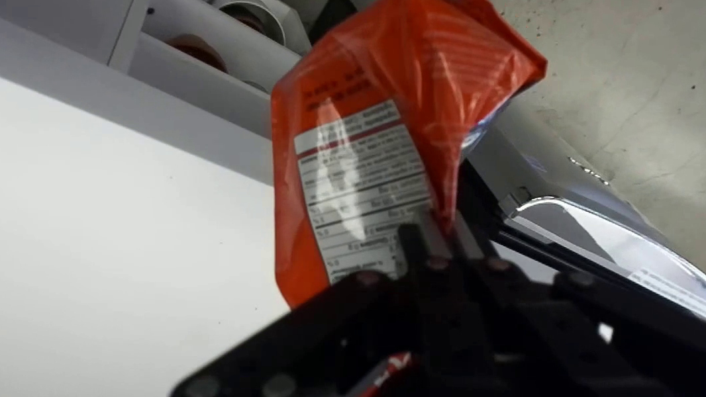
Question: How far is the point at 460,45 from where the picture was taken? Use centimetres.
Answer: The point at 460,45 has a depth from the camera of 16.3 centimetres.

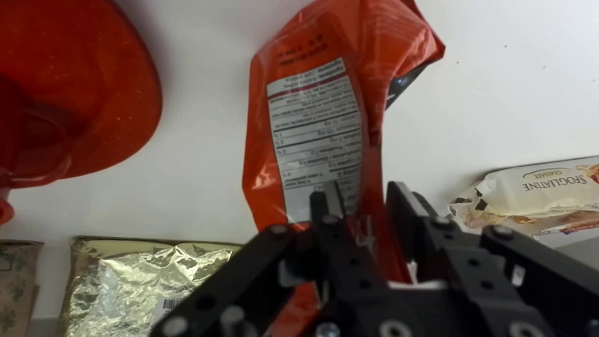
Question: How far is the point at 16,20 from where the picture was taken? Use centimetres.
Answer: The point at 16,20 has a depth from the camera of 18.4 centimetres.

